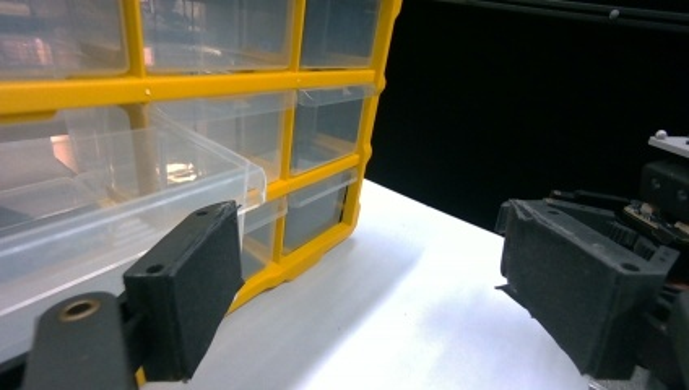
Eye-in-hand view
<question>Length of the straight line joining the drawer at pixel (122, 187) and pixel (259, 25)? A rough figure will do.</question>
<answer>That's roughly 140 millimetres.</answer>
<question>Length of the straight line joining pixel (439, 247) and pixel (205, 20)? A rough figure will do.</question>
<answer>That's roughly 395 millimetres.</answer>
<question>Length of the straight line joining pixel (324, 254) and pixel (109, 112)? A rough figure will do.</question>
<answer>That's roughly 294 millimetres.</answer>
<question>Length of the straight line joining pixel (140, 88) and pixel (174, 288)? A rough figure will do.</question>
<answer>That's roughly 160 millimetres.</answer>
